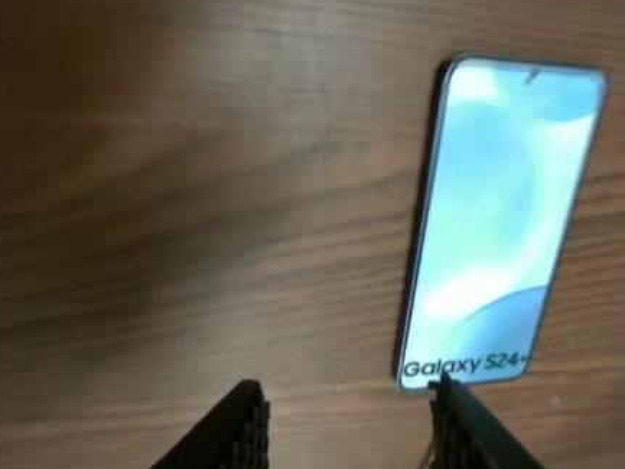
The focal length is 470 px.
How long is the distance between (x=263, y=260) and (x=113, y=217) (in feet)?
0.196

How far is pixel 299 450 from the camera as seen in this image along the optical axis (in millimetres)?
242

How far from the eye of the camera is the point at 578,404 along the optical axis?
0.278 m

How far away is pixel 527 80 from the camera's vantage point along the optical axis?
184mm

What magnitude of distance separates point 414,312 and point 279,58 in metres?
0.125

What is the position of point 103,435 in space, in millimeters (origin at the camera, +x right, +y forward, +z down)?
(-94, 214, 90)

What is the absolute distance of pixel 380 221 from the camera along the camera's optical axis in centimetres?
20.3

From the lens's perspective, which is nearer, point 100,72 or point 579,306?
point 100,72

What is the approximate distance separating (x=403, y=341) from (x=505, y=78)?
0.125 metres

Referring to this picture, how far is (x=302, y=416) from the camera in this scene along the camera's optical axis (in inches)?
9.22

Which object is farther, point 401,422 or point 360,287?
point 401,422

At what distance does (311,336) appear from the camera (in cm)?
21.8

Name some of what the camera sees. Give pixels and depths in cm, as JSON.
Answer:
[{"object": "phone", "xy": [495, 225], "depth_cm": 20.8}]

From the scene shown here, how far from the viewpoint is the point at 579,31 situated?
0.190 metres

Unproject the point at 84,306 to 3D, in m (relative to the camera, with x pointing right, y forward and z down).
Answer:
(-0.090, 0.190, 0.029)

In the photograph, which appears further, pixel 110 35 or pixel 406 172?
pixel 406 172

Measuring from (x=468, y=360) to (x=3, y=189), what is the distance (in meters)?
0.213

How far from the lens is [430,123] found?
192 mm
